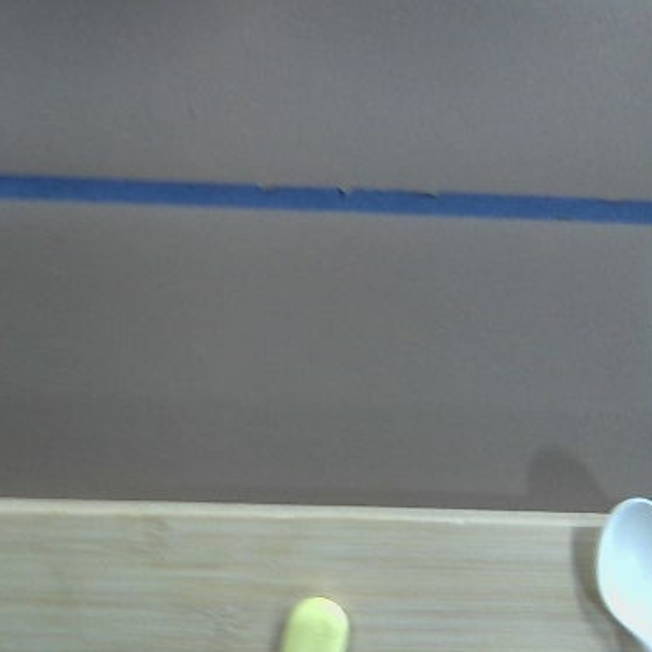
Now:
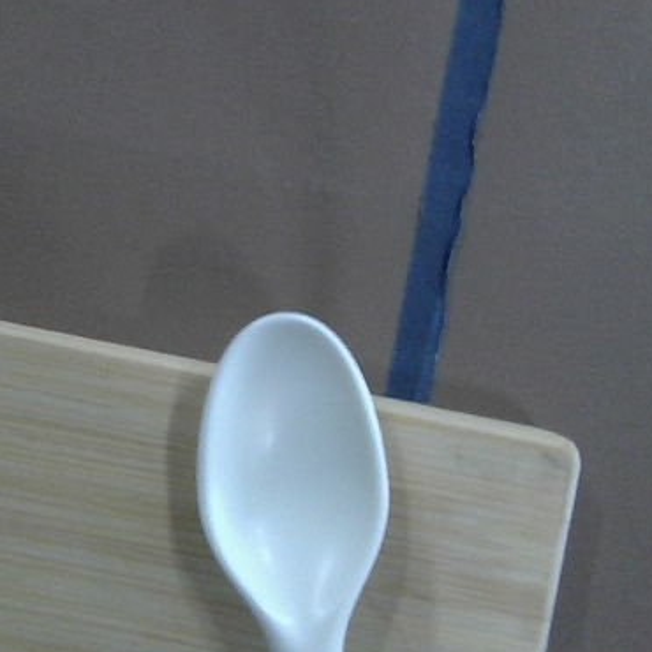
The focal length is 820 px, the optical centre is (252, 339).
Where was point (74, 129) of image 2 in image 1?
[476, 402]
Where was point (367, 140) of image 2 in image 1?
[625, 383]
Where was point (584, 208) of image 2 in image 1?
out of view
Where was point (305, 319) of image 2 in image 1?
[643, 500]
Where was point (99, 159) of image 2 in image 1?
[491, 416]
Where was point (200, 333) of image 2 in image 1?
[556, 497]
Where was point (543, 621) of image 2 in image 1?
out of view
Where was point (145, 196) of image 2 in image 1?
[517, 431]
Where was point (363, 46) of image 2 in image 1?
[616, 334]
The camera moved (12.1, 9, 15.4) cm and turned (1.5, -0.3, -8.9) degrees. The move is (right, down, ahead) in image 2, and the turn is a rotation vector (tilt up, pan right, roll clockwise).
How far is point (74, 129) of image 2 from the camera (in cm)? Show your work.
In image 1: (476, 402)
Lens distortion: small
Corrected for the turn = (476, 402) rotated by (-1.5, 0.3, 8.9) degrees = (467, 458)
Disparity in x = 467 − 74 = 393 px
Pixels from centre = 467 − 252 = 215 px
Depth = (focal length × move right − pixels from centre × move ahead) / disparity = (820 × 12.1 − 215 × 15.4) / 393 = (9922 − 3311) / 393 = 6611 / 393 = 16.8 cm
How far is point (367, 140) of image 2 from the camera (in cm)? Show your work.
In image 1: (625, 383)
Lens distortion: small
Corrected for the turn = (625, 383) rotated by (-1.5, 0.3, 8.9) degrees = (618, 462)
Disparity in y = 462 − 140 = 322 px
Pixels from centre = 462 − 339 = 123 px
Depth = (focal length × move down − pixels from centre × move ahead) / disparity = (820 × 9 − 123 × 15.4) / 322 = (7380 − 1894.2) / 322 = 5485.8 / 322 = 17.0 cm
